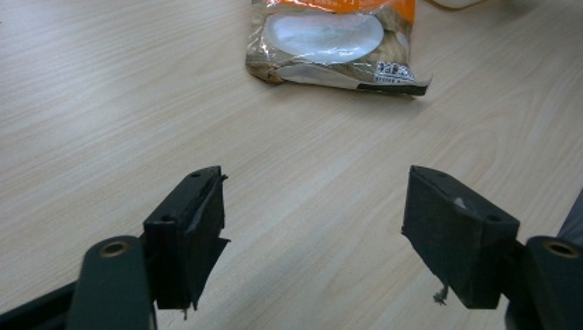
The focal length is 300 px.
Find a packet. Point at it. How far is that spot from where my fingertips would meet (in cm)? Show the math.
Where the fingertips would meet: pixel (317, 185), depth ≈ 11.4 cm
Packet: pixel (326, 43), depth ≈ 21.3 cm
Ahead = object depth - fingertip depth = 21.3 - 11.4 = 9.9 cm
Right of the fingertips ≈ 1.5 cm
Down from the fingertips ≈ -9.5 cm
Distance = √(ahead² + right² + down²) = √(9.9² + 1.5² + (-9.5)²) = 13.8 cm
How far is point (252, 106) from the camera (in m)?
0.211
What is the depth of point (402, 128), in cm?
21.3
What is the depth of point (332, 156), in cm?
19.1
